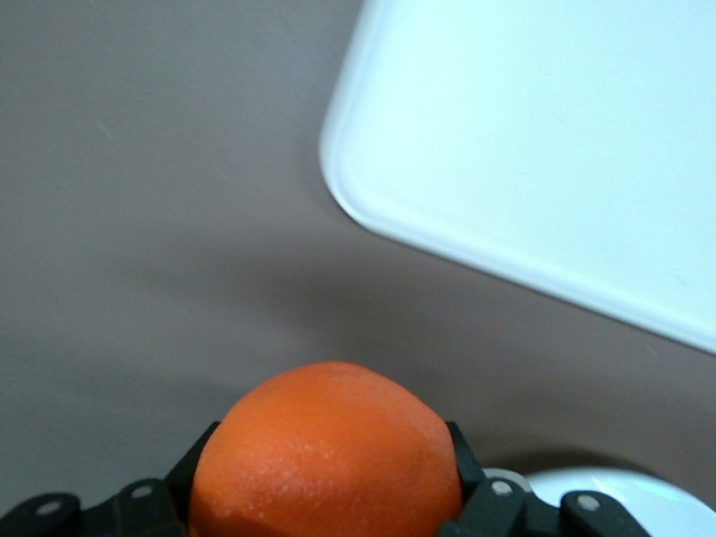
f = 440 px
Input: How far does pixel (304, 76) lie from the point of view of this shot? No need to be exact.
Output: Looks like 191 mm.
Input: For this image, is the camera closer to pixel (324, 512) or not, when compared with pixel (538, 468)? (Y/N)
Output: Y
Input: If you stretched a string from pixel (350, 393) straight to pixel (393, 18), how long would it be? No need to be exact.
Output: Roughly 158 mm in a straight line.
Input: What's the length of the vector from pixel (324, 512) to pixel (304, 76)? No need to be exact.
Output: Somewhere around 170 mm.
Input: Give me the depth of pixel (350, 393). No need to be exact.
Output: Approximately 118 mm.
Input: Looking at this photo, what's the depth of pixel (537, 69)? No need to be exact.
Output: Around 195 mm.
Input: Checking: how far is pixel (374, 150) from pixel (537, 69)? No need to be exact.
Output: It's about 82 mm.
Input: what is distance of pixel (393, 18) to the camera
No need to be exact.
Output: Looks like 185 mm.
